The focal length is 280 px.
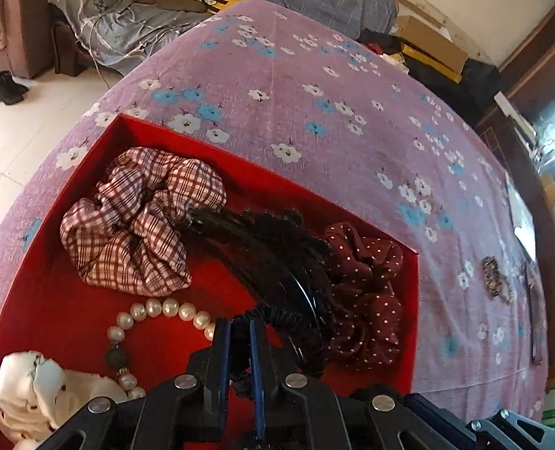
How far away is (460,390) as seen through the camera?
209 millimetres

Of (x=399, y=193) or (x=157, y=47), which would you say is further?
(x=157, y=47)

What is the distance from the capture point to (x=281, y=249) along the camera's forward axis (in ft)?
0.47

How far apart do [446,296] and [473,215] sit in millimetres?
197

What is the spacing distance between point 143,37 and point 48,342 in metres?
1.22

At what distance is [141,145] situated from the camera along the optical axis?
15.4cm

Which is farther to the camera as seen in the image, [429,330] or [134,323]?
[429,330]

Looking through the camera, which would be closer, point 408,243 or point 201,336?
point 201,336

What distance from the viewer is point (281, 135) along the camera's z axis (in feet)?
0.81

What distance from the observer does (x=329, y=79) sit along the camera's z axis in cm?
34.6

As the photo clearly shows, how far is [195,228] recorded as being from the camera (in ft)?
0.47

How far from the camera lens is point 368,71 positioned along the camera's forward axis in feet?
1.41

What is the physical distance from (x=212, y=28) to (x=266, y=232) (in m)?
0.33

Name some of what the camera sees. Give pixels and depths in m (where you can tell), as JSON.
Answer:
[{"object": "cream scrunchie", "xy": [34, 387], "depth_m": 0.063}, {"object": "pearl bracelet", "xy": [157, 309]}, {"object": "phone", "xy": [534, 314]}, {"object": "red tray", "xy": [134, 126], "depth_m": 0.145}, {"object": "plaid scrunchie", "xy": [138, 219], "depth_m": 0.126}, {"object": "black hair clip", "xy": [270, 259], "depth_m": 0.136}]

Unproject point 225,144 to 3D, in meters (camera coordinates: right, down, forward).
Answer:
(-0.040, -0.066, 0.216)

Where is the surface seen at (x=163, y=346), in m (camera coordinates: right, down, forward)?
(-0.058, 0.062, 0.125)

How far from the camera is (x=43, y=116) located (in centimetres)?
93.3

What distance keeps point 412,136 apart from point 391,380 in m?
0.34
